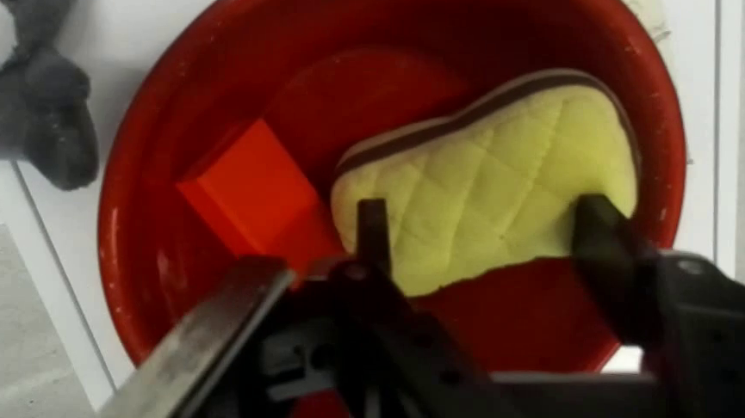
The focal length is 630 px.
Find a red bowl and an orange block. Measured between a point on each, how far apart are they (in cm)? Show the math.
Red bowl: pixel (408, 13), depth: about 18.5 cm
Orange block: pixel (251, 195), depth: about 17.6 cm
Offset in the image plane: about 6.9 cm
Depth offset = 18.5 - 17.6 = 0.9 cm
Straight-line distance = sqrt(offset in the image plane^2 + depth offset^2) = sqrt(6.9^2 + 0.9^2) = 7.0 cm
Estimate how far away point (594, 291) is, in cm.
15.6
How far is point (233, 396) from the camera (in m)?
0.096
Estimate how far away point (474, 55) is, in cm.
20.4
